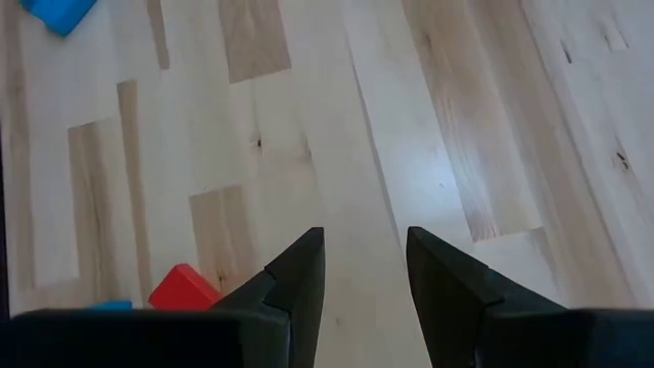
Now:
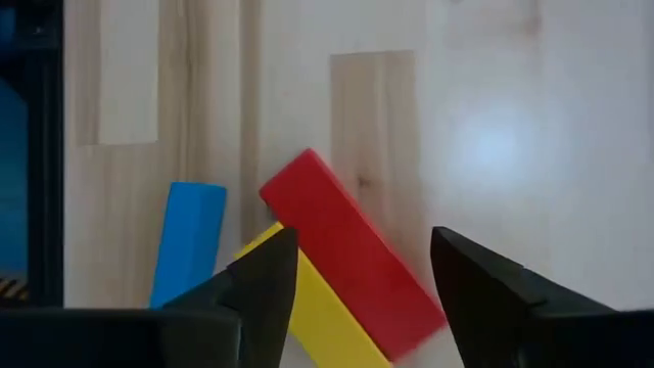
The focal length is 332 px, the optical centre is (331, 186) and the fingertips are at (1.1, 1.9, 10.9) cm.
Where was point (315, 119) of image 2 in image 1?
[185, 241]
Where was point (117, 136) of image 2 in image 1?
[48, 279]
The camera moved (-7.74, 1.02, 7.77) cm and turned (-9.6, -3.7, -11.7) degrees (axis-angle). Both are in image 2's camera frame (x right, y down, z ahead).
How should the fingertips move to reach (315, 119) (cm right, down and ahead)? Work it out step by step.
Match in image 1: (185, 241)
Lens distortion: small
With the camera's turn undone = (185, 241) rotated by (9.6, 3.7, 11.7) degrees = (208, 157)
Disparity in x = 208 - 315 = -107 px
Pixels from centre = 208 - 331 = -123 px
Depth = (focal length * move right - pixels from centre * move ahead) / disparity = (332 * (-7.74) - (-123) * 7.77) / (-107) = (-2569.68 - (-955.71)) / (-107) = -1613.97 / (-107) = 15.1 cm
Right of the camera = (x - centre x) * depth / focal length = (315 - 331) * 15.1 / 332 = -0.7 cm
Down from the camera = (y - centre y) * depth / focal length = (119 - 186) * 15.1 / 332 = -3.0 cm
Offset = (right, down, depth) - fingertips = (-0.7, -3.0, 15.1) - (1.1, 1.9, 10.9) = (-1.8, -4.9, 4.2) cm
Is that point where the fingertips would close? no
